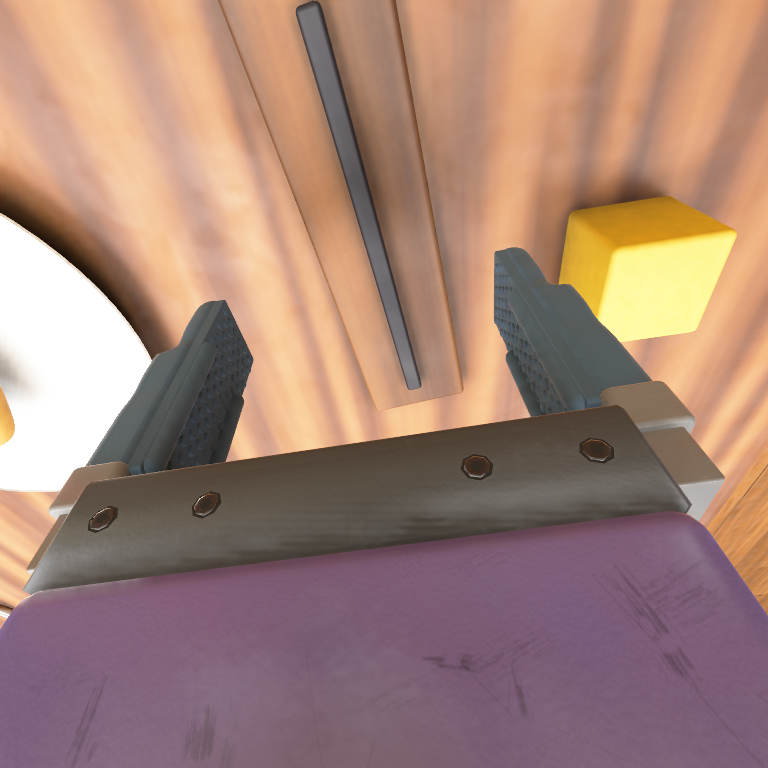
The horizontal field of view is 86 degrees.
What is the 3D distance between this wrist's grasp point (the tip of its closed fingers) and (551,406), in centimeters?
7.6

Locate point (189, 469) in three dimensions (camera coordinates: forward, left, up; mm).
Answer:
(72, 34, -15)

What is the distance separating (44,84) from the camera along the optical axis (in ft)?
0.529

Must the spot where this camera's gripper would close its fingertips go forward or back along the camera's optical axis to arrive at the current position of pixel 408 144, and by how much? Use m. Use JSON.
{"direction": "forward", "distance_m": 0.020}

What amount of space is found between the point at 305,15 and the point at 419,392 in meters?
0.187

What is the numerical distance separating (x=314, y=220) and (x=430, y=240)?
5.6 centimetres

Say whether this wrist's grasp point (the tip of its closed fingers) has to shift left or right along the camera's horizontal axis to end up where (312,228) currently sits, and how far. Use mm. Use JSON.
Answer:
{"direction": "left", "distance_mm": 26}

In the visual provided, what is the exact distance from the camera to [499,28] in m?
0.157

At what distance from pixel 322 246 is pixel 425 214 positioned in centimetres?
5.1

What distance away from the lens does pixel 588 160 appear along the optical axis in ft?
0.620

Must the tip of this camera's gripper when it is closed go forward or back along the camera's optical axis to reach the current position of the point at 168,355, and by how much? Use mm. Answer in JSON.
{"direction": "back", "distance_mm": 30}

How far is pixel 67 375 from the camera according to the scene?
9.77 inches

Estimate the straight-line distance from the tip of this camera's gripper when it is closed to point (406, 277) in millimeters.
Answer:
68

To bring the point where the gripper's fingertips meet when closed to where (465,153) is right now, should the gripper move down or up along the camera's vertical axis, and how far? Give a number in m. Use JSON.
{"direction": "up", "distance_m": 0.077}

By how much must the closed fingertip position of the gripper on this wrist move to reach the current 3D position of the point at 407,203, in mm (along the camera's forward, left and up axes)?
(35, -18, 55)

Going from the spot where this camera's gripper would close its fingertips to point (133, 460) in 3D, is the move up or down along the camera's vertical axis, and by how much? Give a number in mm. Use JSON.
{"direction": "down", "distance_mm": 45}

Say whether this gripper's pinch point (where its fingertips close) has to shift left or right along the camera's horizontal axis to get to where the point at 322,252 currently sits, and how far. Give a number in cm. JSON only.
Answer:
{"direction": "left", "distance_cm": 2.3}

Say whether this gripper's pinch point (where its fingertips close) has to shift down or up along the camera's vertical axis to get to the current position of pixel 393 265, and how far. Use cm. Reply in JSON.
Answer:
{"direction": "up", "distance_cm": 3.2}

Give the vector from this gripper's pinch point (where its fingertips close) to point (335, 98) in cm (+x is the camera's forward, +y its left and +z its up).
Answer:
(0.2, 1.1, 7.9)

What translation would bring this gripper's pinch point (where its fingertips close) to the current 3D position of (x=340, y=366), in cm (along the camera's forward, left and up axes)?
(11.0, 2.1, -1.6)
